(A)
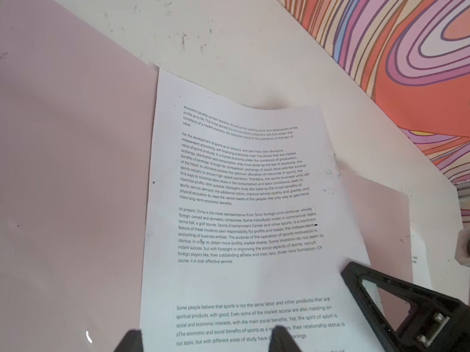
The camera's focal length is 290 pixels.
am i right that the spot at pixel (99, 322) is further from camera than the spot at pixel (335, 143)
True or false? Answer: false
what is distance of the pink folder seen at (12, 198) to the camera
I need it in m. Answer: roughly 0.182 metres
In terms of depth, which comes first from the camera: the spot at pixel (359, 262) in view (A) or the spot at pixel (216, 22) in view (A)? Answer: the spot at pixel (359, 262) in view (A)
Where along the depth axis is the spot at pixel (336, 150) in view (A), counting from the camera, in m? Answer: roughly 0.479 metres
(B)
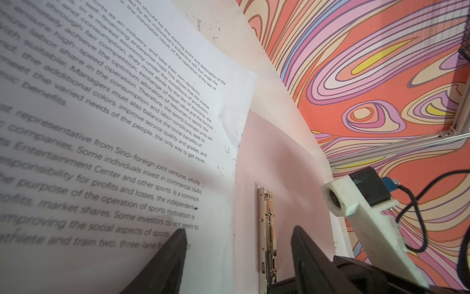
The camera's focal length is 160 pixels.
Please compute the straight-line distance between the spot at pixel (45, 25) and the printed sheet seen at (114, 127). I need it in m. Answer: roughly 0.053 metres
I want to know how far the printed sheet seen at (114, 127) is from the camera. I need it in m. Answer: roughly 0.090 metres
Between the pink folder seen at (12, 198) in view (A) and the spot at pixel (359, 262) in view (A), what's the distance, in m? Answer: roughly 0.293 metres
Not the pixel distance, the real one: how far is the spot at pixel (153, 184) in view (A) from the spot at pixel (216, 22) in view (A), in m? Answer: roughly 0.231 metres
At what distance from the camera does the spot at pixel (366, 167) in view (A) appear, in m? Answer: roughly 0.531 metres
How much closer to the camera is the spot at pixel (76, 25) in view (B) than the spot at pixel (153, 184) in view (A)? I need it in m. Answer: 0.164 metres
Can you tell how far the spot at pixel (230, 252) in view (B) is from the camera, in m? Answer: roughly 0.132 metres
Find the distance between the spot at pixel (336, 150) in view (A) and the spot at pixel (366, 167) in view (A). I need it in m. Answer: roughly 0.088 metres
